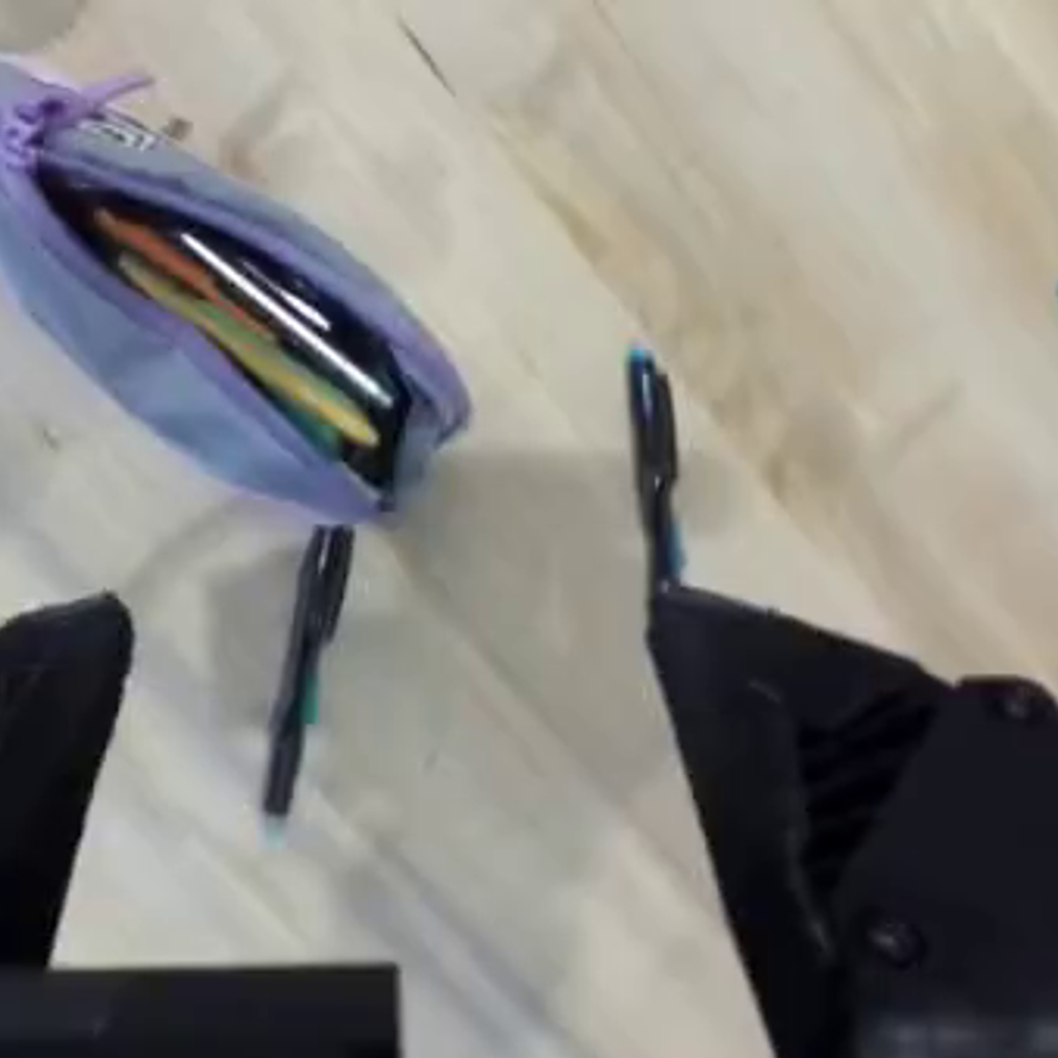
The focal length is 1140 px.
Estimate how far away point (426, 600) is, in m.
0.470
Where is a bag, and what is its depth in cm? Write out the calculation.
Location: (316, 426)
Edge pixels: (89, 373), (246, 187)
Size in pixels = √((246 - 89)² + (373 - 187)²) = 243 px
True size ≈ 7.9 cm
Distance = focal length · true size / size in pixels = 1140 · 7.9 / 243 = 37.1 cm
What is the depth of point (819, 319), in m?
0.466
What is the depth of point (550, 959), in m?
0.491
